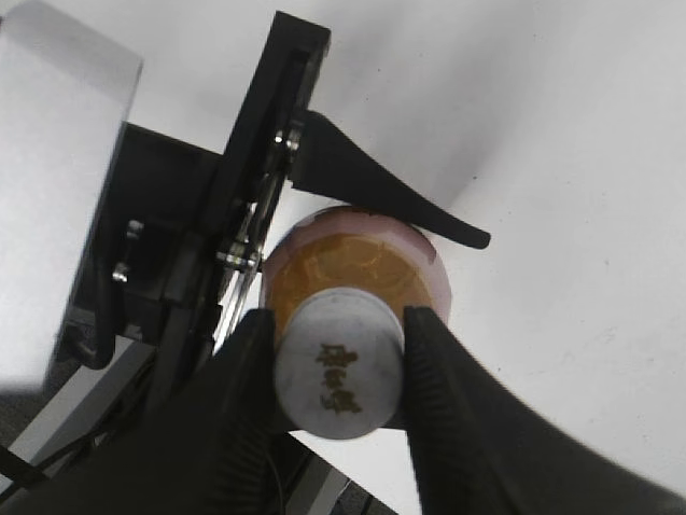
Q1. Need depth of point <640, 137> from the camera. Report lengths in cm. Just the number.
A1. 29.4

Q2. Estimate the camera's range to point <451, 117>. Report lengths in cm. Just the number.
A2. 30.5

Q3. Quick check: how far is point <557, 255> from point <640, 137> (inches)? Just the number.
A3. 3.1

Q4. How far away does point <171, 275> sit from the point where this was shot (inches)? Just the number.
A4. 5.6

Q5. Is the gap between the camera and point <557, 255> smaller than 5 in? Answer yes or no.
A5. no

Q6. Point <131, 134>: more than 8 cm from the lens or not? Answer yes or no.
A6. yes

